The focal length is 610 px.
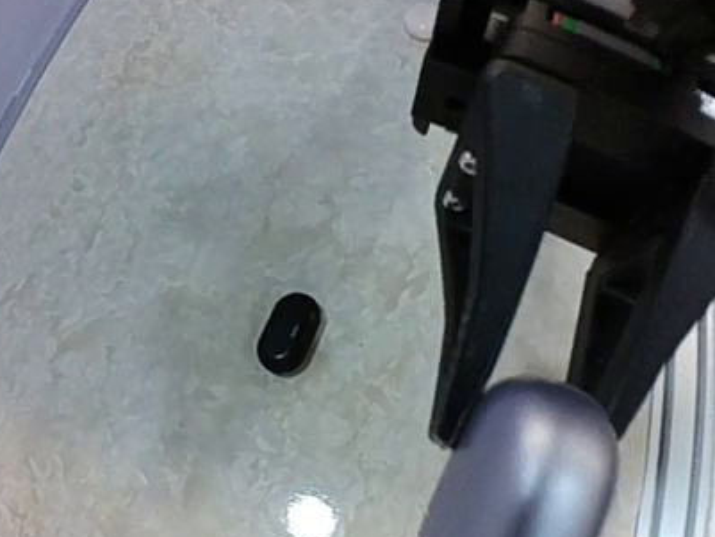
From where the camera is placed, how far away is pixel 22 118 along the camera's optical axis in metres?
0.643

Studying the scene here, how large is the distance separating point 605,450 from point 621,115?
0.070 metres

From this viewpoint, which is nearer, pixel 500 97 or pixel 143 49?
pixel 500 97

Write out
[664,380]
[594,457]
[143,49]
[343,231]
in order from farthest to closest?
1. [143,49]
2. [343,231]
3. [664,380]
4. [594,457]

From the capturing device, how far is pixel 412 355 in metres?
0.469

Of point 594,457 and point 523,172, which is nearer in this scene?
point 594,457

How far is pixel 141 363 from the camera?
48.8 centimetres

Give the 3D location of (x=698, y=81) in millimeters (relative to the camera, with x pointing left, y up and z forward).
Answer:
(-80, 44, 123)

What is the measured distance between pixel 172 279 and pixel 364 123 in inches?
9.11

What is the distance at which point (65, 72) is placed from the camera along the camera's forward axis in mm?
668

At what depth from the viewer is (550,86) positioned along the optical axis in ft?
0.396

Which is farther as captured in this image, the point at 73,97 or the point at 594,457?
the point at 73,97

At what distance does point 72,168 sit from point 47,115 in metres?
0.106

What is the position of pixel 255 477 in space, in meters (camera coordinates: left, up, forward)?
(0.076, -0.158, 0.438)

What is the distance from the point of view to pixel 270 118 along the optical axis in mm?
589

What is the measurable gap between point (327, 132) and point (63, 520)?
1.389ft

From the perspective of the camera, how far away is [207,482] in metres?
0.439

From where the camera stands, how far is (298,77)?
609 millimetres

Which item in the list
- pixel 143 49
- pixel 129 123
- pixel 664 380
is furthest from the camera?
pixel 143 49

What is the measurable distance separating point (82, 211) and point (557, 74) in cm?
54.7

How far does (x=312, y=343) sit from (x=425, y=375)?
91 mm

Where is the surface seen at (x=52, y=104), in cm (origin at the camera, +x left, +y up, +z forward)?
(35.8, 20.1, 64.4)

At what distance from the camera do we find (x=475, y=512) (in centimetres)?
10.2
